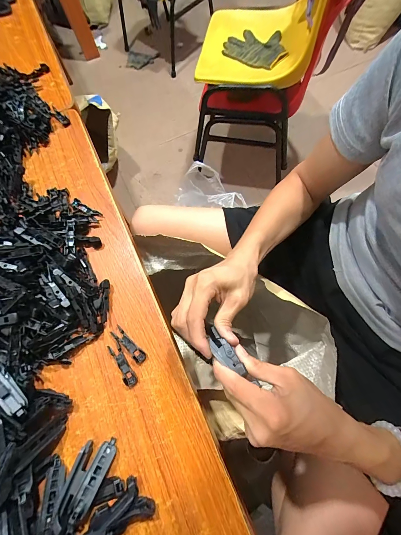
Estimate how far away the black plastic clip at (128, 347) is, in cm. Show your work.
Edge pixels: (112, 331), (142, 363)
Physical size: about 5.4 cm
Apparent size = sqrt((142 - 112)^2 + (363 - 331)^2) = 44 px
Focal length: about 260 px
Depth = focal length * physical size / apparent size = 260 * 5.4 / 44 = 31.9 cm
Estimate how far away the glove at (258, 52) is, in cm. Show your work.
Edge pixels: (221, 51), (287, 52)
Physical size: about 21.5 cm
Apparent size = sqrt((287 - 221)^2 + (52 - 51)^2) = 66 px
Depth = focal length * physical size / apparent size = 260 * 21.5 / 66 = 84.7 cm
